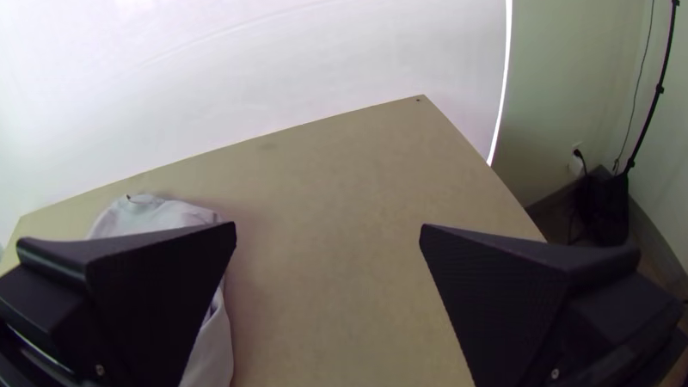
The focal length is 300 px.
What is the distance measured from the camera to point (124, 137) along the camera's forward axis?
0.482 metres

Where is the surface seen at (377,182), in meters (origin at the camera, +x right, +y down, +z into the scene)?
(0.046, -0.014, 0.407)

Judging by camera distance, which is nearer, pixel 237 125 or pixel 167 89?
pixel 167 89

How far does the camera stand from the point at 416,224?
1.146 ft

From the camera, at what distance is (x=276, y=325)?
0.946ft

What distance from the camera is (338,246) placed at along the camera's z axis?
347 mm

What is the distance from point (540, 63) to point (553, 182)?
660 mm

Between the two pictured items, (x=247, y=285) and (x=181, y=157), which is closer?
(x=247, y=285)

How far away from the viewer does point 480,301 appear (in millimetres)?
71

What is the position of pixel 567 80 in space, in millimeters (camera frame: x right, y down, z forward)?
(715, -325, 685)

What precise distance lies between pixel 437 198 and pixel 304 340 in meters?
0.234

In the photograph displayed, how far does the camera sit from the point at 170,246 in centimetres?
6.5

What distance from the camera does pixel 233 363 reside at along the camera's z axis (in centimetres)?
25.9

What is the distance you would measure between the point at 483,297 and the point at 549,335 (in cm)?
2.5

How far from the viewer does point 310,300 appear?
30.5 cm

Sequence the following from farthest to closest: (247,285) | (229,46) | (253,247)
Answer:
(229,46) > (253,247) > (247,285)

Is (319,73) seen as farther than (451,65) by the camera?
No

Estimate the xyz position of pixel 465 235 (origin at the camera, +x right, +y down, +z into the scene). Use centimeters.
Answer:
(3.6, 1.3, 8.2)

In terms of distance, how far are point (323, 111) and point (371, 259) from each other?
344mm

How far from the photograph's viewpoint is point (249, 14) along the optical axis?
407 millimetres

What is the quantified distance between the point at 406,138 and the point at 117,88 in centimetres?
54.3

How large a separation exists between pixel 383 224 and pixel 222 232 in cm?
28.1

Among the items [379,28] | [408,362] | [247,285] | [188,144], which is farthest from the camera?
[188,144]
